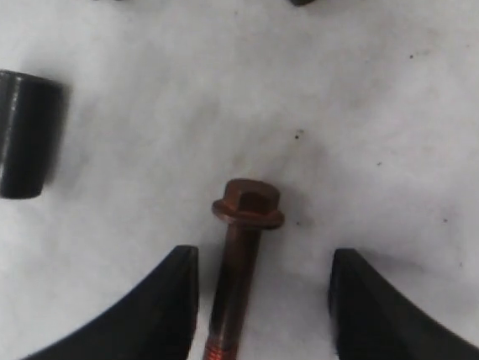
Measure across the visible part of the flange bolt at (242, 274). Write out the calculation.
Actual size ≈ 5.5 cm
Edge pixels: (236, 359), (250, 180)
Apparent size = √((250 − 236)² + (359 − 180)²) = 180 px
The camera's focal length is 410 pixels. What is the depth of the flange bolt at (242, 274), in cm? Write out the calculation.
Distance from the camera = focal length × actual size / apparent size = 410 × 5.5 / 180 = 12.5 cm
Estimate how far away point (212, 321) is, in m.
0.122
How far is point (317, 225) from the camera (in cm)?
12.1
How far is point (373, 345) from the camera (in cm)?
7.9
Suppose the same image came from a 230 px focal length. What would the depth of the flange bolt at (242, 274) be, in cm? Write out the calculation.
Distance from the camera = focal length × actual size / apparent size = 230 × 5.5 / 180 = 7.0 cm
